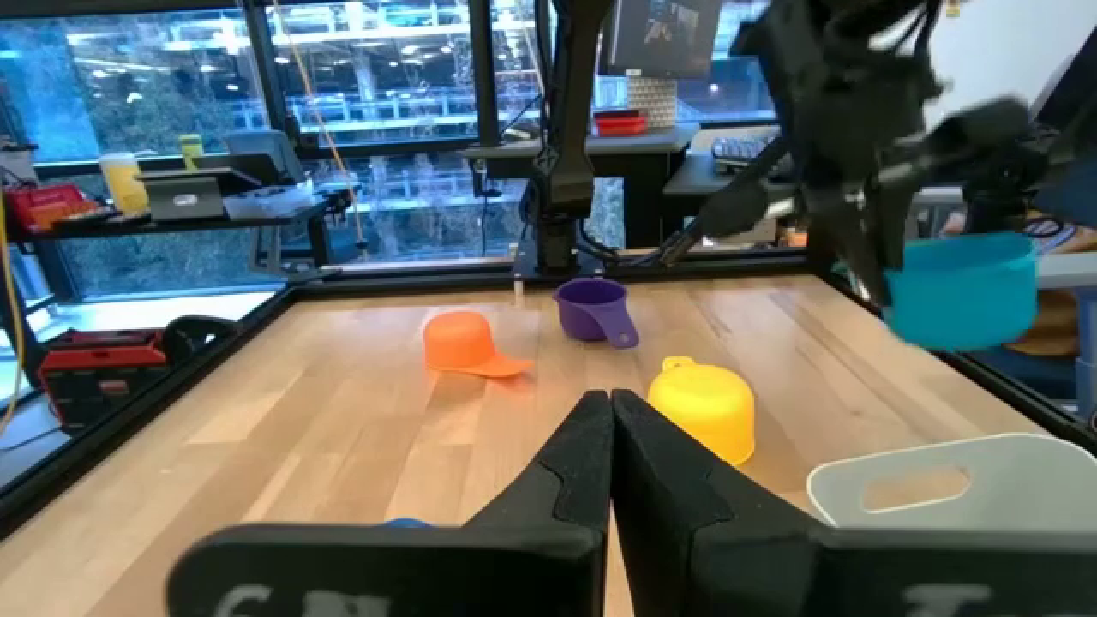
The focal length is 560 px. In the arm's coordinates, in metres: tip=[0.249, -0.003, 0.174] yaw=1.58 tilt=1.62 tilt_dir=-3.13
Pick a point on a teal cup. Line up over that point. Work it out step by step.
Teal cup: at (960, 287)
Going straight down, the gripper lands: below the image
Error right in the image ~ 0.226 m
Error up in the image ~ 0.217 m
Image right, in the arm's axes = (cos(yaw), sin(yaw)) = (cos(1.58), sin(1.58)) = (-0.009, 1.000)
Image up, in the arm's axes = (-sin(yaw), cos(yaw)) = (-1.000, -0.009)
Move = error right * image right + error up * image up = 0.226 * (-0.009, 1.000) + 0.217 * (-1.000, -0.009) = (-0.219, 0.224) m
Goal = tip + move = (0.249, -0.003) + (-0.219, 0.224) = (0.030, 0.221) m
Length of the move = sqrt((-0.219)**2 + 0.224**2) = 0.313 m
Lined up before moving (within 0.02 m)? 0.313 >= 0.02, so no
